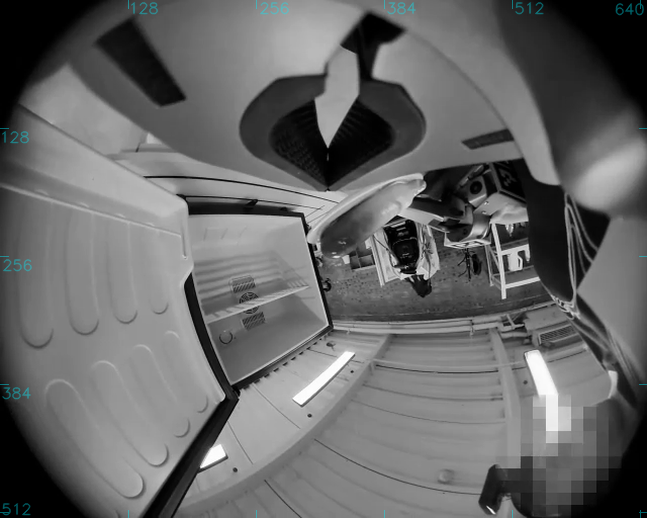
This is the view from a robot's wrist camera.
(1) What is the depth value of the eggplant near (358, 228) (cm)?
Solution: 18.9 cm
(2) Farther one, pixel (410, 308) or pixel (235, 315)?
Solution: pixel (410, 308)
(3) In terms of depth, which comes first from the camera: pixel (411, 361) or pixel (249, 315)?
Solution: pixel (249, 315)
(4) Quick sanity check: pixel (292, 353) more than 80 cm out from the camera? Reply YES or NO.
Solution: NO
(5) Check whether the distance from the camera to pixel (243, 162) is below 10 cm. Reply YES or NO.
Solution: YES
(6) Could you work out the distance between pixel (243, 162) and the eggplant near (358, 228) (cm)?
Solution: 15.1 cm
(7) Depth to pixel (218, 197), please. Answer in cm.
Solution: 34.7 cm
